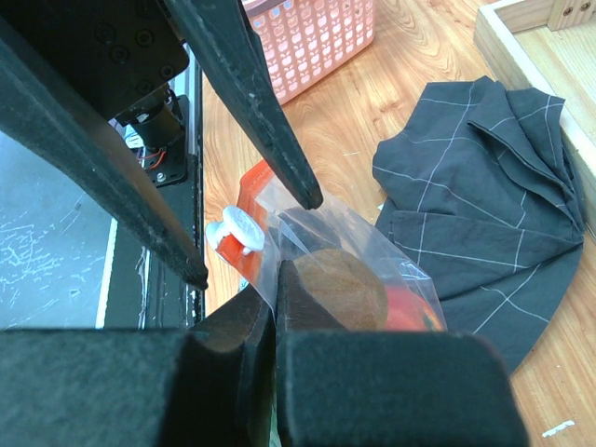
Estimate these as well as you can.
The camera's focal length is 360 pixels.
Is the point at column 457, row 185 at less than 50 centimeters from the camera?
Yep.

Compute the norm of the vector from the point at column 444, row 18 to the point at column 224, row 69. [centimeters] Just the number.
63.6

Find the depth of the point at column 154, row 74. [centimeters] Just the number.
12.8

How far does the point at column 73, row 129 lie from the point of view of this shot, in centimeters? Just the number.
7.9

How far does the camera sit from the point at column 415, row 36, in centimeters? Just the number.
57.7

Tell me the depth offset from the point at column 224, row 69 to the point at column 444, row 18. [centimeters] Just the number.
50.0

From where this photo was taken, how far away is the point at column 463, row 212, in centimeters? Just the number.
35.8

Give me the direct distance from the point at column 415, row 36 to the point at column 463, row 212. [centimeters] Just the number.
36.2

